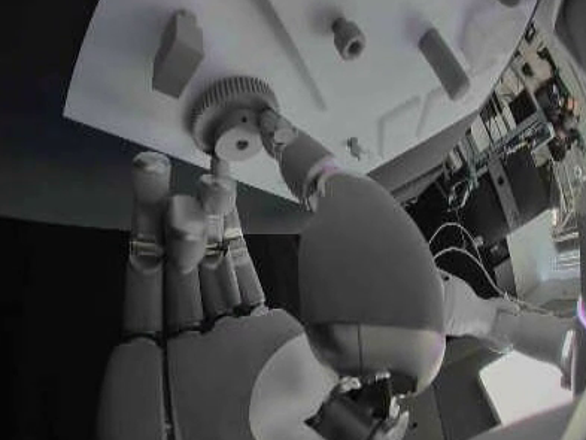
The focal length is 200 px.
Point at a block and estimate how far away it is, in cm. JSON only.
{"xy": [179, 48], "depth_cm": 5.8}
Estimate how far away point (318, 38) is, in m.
0.09
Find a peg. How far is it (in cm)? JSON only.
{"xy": [348, 35], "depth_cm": 7.2}
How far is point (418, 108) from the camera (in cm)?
17.8
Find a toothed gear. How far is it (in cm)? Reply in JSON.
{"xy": [228, 106], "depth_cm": 10.9}
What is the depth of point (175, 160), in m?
0.15
